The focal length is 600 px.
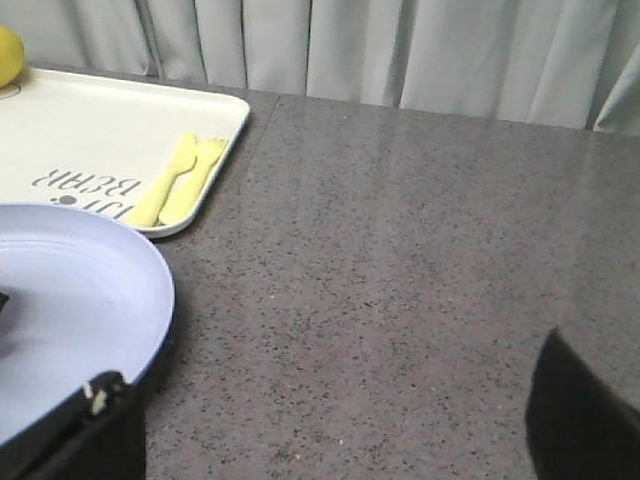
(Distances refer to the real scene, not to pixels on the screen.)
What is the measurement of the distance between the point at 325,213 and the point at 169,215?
0.13m

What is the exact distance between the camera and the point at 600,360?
1.300ft

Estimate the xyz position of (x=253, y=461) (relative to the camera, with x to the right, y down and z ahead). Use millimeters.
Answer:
(-35, 116, 314)

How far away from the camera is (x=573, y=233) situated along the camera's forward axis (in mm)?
519

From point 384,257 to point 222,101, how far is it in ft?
0.97

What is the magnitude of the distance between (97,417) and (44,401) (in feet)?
0.88

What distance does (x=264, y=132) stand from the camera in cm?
62.7

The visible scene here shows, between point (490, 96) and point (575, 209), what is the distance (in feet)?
0.65

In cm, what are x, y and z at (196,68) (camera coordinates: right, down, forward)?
(-14.6, -20.4, 71.4)

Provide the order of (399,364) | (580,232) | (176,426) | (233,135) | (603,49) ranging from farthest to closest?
(603,49) > (233,135) > (580,232) > (399,364) > (176,426)

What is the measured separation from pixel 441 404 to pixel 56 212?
297 mm

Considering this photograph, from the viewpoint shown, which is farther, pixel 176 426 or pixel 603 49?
pixel 603 49

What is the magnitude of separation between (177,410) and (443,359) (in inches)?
6.59

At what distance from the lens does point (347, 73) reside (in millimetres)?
696

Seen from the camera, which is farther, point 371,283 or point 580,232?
point 580,232

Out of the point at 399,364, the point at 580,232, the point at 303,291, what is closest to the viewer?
the point at 399,364

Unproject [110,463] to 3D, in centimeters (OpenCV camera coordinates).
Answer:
(-3.5, 3.8, 10.1)

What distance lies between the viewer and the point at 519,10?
2.093 ft

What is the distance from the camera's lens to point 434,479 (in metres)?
0.32

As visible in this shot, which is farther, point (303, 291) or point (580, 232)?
point (580, 232)

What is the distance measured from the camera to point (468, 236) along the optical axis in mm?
502

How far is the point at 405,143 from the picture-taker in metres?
0.63

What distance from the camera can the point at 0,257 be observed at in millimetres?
418
